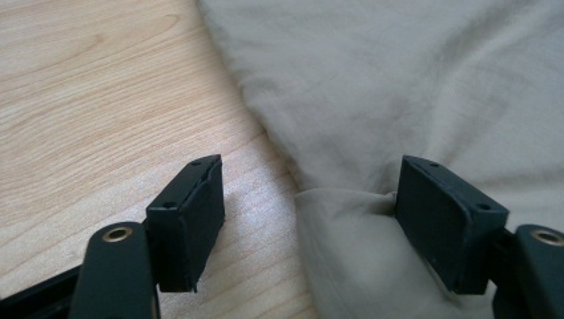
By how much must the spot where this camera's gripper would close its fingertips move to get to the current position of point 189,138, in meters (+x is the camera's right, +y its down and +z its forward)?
(-0.050, -0.015, 0.010)

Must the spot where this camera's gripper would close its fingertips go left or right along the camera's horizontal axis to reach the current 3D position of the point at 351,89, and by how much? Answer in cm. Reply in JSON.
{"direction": "right", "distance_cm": 1.8}

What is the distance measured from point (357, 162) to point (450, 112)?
4.5cm

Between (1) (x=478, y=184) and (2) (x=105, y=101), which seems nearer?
(1) (x=478, y=184)

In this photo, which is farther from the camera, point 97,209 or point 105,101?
point 105,101

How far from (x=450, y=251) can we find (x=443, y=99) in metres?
0.069

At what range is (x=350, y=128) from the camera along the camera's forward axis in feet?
0.336

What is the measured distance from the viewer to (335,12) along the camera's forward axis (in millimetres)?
151

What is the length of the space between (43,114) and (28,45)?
0.173ft

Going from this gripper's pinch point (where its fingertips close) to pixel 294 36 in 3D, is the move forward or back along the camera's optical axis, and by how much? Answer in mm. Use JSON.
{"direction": "forward", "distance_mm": 24}

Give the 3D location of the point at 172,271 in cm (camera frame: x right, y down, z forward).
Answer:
(-2.6, 2.7, 6.8)

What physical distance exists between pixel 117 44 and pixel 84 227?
100 mm

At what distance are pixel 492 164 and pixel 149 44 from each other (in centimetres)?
16.4

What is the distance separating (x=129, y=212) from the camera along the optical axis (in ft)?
0.348

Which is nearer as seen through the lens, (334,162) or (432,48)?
(334,162)

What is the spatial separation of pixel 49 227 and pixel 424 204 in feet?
0.412

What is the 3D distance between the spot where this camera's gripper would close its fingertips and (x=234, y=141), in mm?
35

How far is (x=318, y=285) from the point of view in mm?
80

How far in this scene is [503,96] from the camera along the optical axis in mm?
116

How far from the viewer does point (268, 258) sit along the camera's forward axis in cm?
9.9

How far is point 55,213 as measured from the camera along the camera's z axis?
0.105m

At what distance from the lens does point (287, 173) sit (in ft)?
0.348

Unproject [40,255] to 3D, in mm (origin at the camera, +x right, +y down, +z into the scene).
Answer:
(-82, 33, 98)

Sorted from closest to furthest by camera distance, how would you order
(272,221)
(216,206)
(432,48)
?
(216,206)
(272,221)
(432,48)

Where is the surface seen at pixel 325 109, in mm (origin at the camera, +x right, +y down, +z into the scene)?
(17, -18, 108)

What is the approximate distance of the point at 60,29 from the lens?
0.157m

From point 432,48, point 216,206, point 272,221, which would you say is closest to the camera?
point 216,206
